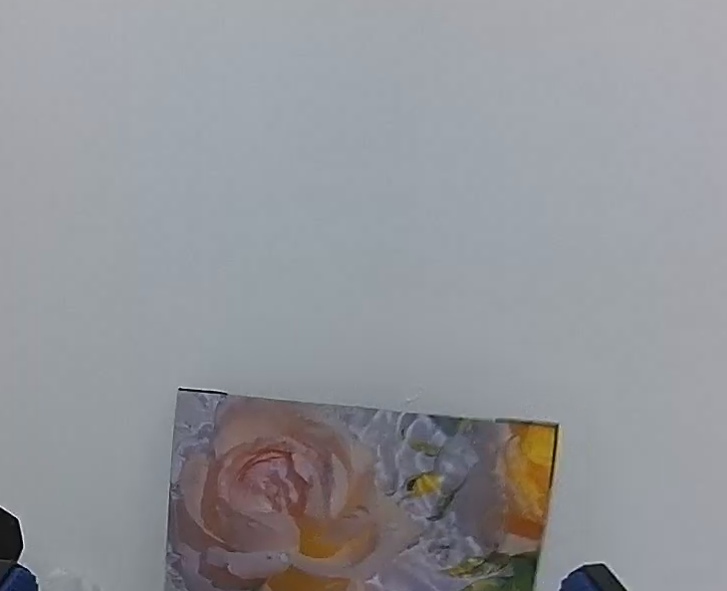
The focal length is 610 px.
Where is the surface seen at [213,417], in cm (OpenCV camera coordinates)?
(-11.6, 9.3, 45.8)

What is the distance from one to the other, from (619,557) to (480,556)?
12.0 centimetres

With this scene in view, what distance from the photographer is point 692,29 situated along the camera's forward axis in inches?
14.97

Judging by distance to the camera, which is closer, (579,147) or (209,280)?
(579,147)

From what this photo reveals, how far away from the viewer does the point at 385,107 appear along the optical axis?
0.437 metres

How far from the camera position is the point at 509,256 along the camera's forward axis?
1.376ft

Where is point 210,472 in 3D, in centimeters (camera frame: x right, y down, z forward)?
(-11.8, 13.6, 44.9)

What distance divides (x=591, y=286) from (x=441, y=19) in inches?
8.70

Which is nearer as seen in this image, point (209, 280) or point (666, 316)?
point (666, 316)

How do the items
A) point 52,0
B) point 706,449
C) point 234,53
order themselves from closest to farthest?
point 706,449 → point 234,53 → point 52,0

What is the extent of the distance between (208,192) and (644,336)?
1.127 ft

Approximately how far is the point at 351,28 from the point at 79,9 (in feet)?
0.898

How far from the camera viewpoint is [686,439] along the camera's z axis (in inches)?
15.39

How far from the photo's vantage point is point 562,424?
0.411 meters

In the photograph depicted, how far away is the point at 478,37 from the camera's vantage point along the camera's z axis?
0.419 meters

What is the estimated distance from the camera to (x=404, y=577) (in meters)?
0.392

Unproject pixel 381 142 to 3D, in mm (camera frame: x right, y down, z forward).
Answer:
(15, -112, 438)

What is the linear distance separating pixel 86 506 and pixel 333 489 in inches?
10.34

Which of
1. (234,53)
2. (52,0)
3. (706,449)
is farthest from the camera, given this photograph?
(52,0)

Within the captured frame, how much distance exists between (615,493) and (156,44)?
51.4 centimetres

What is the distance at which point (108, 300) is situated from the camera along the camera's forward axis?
0.496 m

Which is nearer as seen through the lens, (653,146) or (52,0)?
(653,146)

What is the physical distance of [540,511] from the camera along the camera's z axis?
14.78 inches
